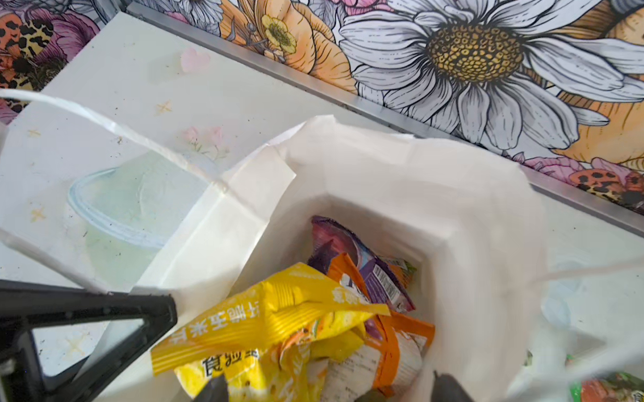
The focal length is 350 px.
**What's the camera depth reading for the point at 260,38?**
0.569 m

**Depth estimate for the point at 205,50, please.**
0.587 m

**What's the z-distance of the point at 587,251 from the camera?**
0.425 m

